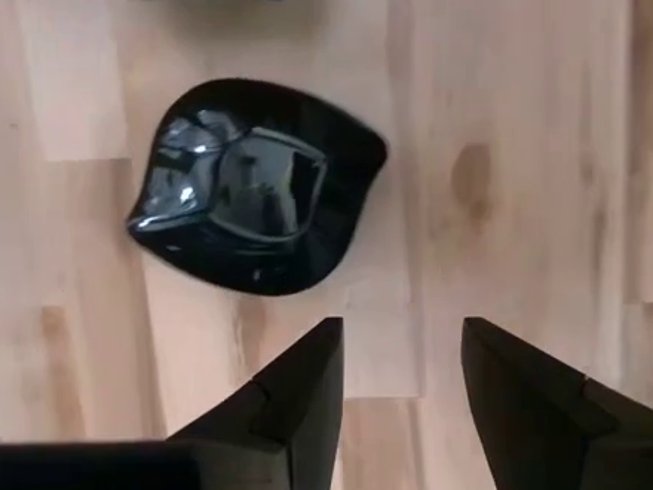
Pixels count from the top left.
Input: Can you tell me which is farther away, the spot at pixel column 20, row 275 or the spot at pixel column 499, row 417?
Output: The spot at pixel column 20, row 275.
Input: whats closer to the camera the spot at pixel column 307, row 245 or the spot at pixel column 55, row 199
Output: The spot at pixel column 307, row 245.
Input: How far away from the viewer does the spot at pixel column 515, row 431 sit?
Output: 74 mm.
Input: I'd like the distance from the camera to the spot at pixel column 625, row 205.
Output: 197 mm.
Input: Depth reading at the spot at pixel column 76, row 162?
Output: 233 mm.
Input: Straight-line distance, the spot at pixel column 76, row 162 to the spot at pixel column 515, row 431?
Output: 226 mm.
Input: Estimate how far the spot at pixel column 307, row 245 lies from the spot at pixel column 55, row 199 in the physical scene.
Output: 128 mm.
Input: What is the Euclidean distance between the spot at pixel column 499, row 417 and the spot at pixel column 625, row 205?
Output: 159 mm.
